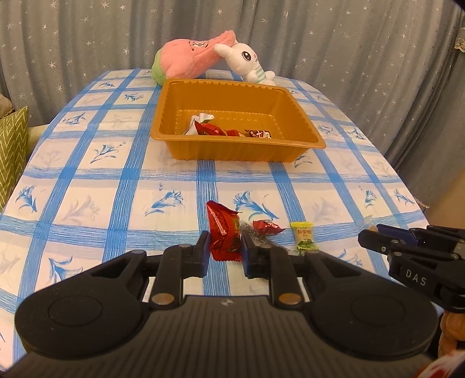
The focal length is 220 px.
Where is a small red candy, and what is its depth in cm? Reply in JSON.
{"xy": [267, 227], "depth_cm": 24.7}
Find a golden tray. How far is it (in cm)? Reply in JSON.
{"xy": [241, 151], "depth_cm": 33.0}
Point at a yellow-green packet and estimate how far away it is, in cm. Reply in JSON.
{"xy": [304, 235], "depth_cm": 25.6}
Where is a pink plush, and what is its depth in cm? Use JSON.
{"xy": [189, 57], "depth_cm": 47.3}
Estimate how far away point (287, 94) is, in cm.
42.7
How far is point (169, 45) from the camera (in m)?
0.47
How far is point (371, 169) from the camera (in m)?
0.41
